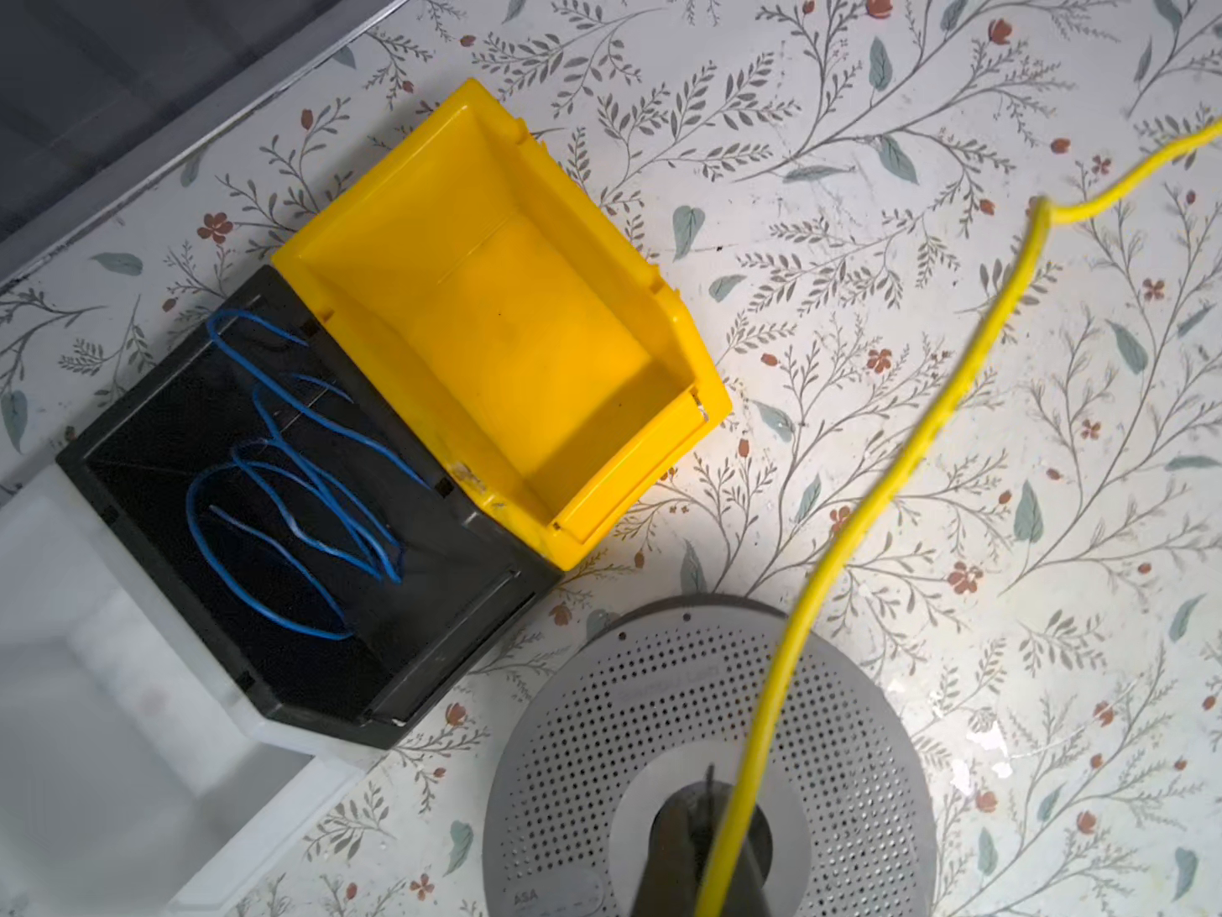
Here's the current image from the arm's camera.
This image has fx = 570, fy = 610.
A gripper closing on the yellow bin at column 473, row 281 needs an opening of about 120mm.
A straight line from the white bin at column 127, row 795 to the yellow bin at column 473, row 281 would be 305mm long.
